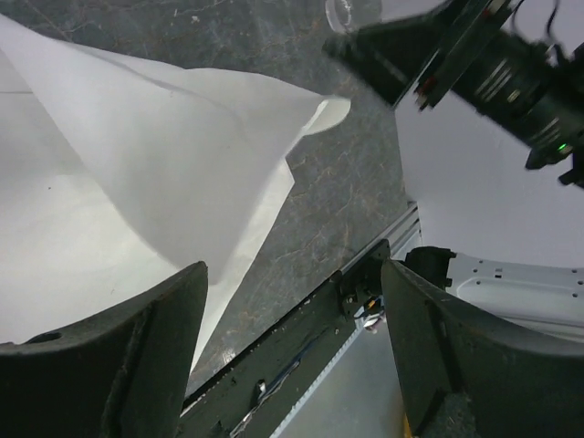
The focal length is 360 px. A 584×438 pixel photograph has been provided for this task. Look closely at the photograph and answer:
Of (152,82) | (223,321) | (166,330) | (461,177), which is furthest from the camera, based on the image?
(461,177)

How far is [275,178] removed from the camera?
1.455 ft

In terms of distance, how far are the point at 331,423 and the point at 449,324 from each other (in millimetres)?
547

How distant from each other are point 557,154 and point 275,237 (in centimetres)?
29.6

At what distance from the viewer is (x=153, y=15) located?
0.316 meters

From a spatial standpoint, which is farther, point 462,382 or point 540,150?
point 540,150

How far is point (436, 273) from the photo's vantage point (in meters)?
0.531

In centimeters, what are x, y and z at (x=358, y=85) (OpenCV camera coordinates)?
(10.9, -24.1, 63.3)

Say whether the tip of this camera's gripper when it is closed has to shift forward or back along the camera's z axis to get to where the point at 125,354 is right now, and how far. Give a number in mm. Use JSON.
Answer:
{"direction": "back", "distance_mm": 74}

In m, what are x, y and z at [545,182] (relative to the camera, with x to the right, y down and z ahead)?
(0.491, -0.074, 0.699)

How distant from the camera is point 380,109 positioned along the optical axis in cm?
70.9

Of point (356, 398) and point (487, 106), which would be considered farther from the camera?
point (356, 398)

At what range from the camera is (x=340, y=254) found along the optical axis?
575 millimetres

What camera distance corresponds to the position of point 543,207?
71.6cm

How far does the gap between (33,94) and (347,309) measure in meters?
0.479

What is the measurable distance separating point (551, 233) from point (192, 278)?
2.696 ft

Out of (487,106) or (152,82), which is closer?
(487,106)

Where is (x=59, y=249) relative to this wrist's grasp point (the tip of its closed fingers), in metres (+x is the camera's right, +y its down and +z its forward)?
(-0.169, 0.002, 0.104)

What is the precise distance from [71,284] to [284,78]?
34.2 centimetres

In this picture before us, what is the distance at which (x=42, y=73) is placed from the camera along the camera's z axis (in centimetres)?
24.6

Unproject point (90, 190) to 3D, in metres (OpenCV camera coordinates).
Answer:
(-0.158, -0.023, 0.271)

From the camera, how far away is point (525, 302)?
1.529 ft

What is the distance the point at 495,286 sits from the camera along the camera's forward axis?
48.3 centimetres

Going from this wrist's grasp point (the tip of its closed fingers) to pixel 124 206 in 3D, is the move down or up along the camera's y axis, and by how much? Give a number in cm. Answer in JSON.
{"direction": "up", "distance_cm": 3.0}

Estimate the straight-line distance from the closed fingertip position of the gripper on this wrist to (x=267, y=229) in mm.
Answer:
285

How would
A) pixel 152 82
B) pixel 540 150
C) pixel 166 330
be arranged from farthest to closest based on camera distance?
1. pixel 152 82
2. pixel 540 150
3. pixel 166 330

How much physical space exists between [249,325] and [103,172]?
226mm
